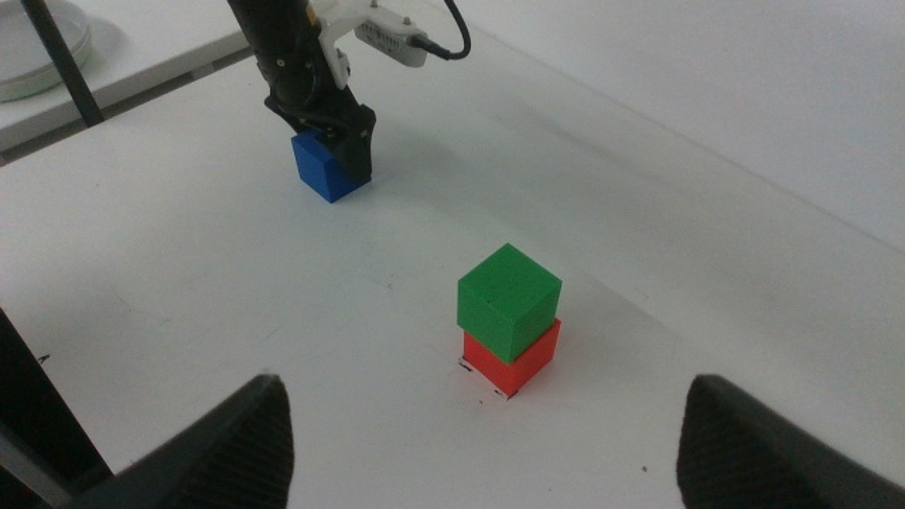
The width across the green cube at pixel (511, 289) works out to 6.6cm.
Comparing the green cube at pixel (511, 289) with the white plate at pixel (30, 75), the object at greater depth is the white plate.
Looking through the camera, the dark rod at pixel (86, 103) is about 66.3cm away.
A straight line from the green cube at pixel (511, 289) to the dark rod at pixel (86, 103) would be 51.3cm long.
